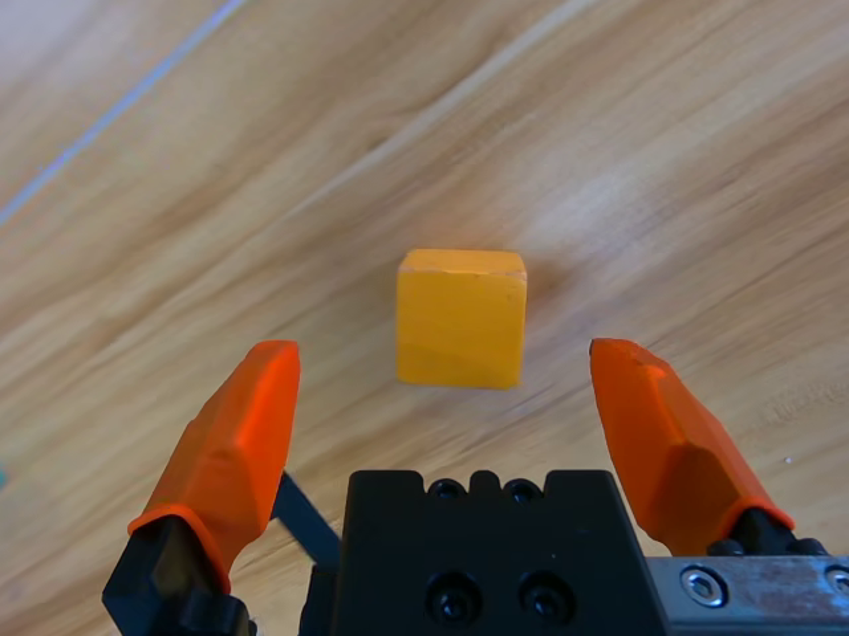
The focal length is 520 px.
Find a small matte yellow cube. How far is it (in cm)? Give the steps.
Pixel: (460, 297)
Opposite edges: (397, 316), (523, 320)
Size in the image = sqrt((523 - 397)**2 + (320 - 316)**2) = 126 px
Real size ~ 4.0 cm
Depth = focal length * real size / size in the image = 520 * 4.0 / 126 = 16.5 cm
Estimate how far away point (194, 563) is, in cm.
8.6
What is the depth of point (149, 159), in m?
0.20
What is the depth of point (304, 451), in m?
0.23
